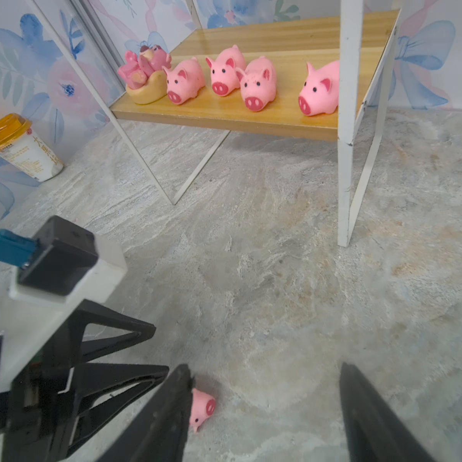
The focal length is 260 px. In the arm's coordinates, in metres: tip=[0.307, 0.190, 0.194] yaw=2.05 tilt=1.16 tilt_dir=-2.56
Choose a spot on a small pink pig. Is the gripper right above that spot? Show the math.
Small pink pig: at (320, 93)
Going straight down, the gripper lands at: (312, 425)
Gap right in the image ≈ 0.038 m
Gap up in the image ≈ 0.172 m
Image right, in the arm's axes = (cos(yaw), sin(yaw)) = (cos(2.05), sin(2.05)) = (-0.461, 0.887)
Image up, in the arm's axes = (-sin(yaw), cos(yaw)) = (-0.887, -0.461)
Move = gap right × image right + gap up × image up = 0.038 × (-0.461, 0.887) + 0.172 × (-0.887, -0.461) = (-0.170, -0.046) m
Target = tip + move = (0.307, 0.190) + (-0.170, -0.046) = (0.137, 0.144) m
Distance to move = √((-0.170)² + (-0.046)²) = 0.176 m
Lined up (within 0.02 m)? 0.176 ≥ 0.02, so no
